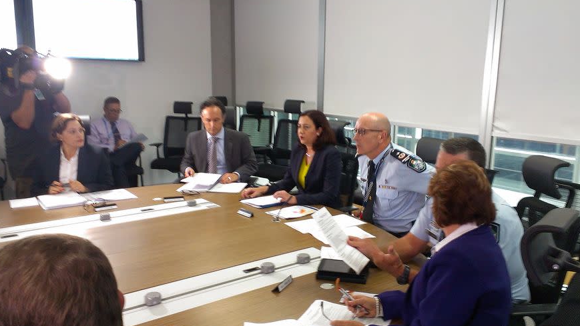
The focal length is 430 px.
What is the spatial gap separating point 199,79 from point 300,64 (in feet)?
5.99

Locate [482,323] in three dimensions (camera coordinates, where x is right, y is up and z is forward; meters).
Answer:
(0.54, -0.45, 1.19)

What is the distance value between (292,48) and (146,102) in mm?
2242

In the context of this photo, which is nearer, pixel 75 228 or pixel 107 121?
pixel 75 228

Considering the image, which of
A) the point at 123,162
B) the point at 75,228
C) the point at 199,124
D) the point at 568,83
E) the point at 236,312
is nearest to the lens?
the point at 236,312

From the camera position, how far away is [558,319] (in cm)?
130

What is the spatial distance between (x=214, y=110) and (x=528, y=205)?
244 centimetres

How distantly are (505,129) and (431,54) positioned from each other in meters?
1.01

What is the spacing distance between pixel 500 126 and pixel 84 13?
5.08 m

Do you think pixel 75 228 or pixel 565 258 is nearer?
pixel 565 258

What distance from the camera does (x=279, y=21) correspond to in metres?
5.90

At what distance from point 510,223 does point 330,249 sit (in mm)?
785

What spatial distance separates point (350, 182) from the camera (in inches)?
139

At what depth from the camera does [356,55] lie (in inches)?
189

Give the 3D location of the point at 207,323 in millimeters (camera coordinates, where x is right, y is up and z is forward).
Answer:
(-262, -513, 1370)

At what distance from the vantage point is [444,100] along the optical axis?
3935 mm

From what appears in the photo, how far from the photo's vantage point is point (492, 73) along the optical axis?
11.6ft

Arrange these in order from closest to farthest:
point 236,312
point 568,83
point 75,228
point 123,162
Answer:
point 236,312
point 75,228
point 568,83
point 123,162

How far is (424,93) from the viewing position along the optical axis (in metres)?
4.10

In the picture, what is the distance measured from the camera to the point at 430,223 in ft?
6.49

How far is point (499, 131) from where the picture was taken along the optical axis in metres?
3.57

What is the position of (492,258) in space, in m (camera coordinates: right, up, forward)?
(0.60, -0.28, 1.23)

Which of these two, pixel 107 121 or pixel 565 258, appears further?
pixel 107 121
